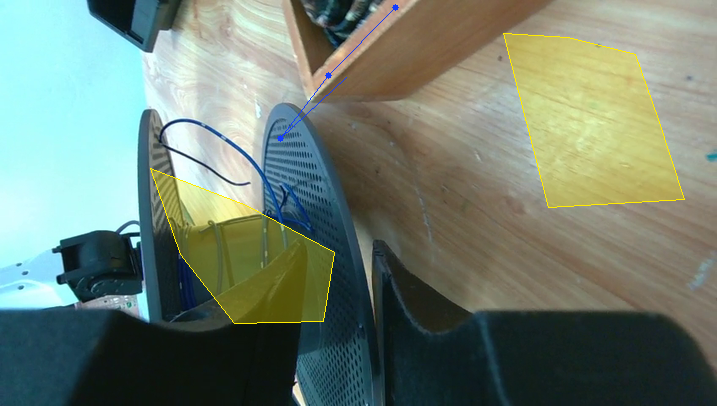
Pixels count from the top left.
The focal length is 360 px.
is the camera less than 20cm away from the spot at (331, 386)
yes
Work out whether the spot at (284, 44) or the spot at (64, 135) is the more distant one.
the spot at (64, 135)
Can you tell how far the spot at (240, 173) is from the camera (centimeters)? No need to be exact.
about 33cm
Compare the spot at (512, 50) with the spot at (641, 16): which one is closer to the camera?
the spot at (641, 16)
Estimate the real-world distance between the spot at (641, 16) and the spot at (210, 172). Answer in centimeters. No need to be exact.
about 39cm
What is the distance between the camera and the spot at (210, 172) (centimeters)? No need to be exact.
about 40cm
